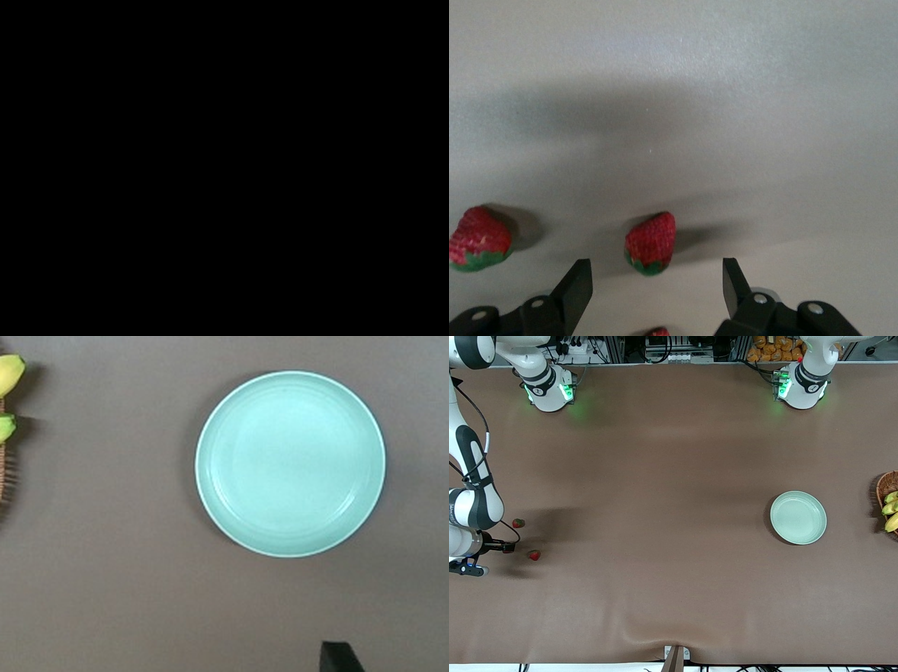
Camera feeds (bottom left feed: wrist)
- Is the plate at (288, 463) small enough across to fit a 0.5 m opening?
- yes
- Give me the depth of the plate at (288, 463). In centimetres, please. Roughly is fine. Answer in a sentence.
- The distance between the lens and the plate at (288, 463) is 61 cm.
